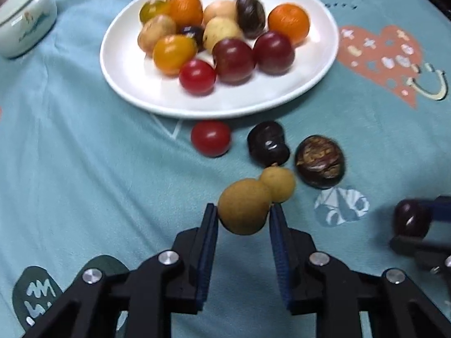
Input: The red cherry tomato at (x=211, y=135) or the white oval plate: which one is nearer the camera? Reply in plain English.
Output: Comparing how far the red cherry tomato at (x=211, y=135) and the white oval plate are from the camera, the nearer is the red cherry tomato.
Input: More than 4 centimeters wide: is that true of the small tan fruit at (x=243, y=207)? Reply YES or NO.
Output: NO
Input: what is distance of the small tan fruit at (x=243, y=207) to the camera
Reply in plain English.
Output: The photo places the small tan fruit at (x=243, y=207) at a depth of 11 centimeters.
